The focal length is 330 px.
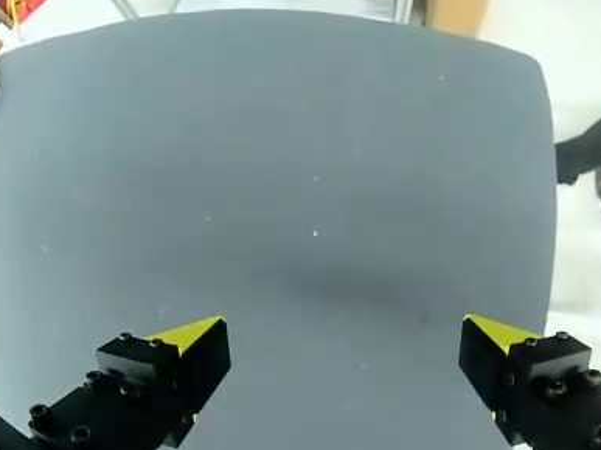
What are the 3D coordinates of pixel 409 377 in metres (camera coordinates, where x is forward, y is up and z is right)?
(0.236, -0.126, 0.084)

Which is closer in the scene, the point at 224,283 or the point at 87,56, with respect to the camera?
the point at 224,283

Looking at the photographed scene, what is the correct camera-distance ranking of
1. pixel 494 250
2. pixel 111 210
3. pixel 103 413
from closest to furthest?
1. pixel 103 413
2. pixel 494 250
3. pixel 111 210

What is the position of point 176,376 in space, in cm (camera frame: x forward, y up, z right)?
(8.2, -4.3, -3.6)

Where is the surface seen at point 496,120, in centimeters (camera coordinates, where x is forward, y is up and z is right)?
(25.6, 9.7, 18.1)

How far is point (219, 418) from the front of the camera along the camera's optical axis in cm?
25.4

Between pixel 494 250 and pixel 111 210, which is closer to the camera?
pixel 494 250

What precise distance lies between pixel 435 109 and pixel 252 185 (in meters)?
0.178

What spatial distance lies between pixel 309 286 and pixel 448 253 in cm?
11.5

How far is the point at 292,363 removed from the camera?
0.829ft

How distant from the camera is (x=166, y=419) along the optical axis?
0.070 meters

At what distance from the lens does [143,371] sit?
0.074 metres

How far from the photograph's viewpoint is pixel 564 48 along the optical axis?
39.31 inches

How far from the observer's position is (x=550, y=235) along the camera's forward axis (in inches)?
9.13

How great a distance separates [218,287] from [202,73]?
217mm

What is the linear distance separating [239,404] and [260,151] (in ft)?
0.735

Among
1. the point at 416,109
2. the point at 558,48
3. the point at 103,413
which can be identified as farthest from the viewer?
the point at 558,48

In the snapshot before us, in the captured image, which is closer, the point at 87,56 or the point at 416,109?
the point at 416,109

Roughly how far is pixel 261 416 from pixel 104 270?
0.674 ft

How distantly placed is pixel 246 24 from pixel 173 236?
0.787 feet

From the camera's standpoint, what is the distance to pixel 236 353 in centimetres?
26.1

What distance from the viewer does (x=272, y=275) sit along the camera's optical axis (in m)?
0.266

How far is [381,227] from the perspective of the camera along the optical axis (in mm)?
259
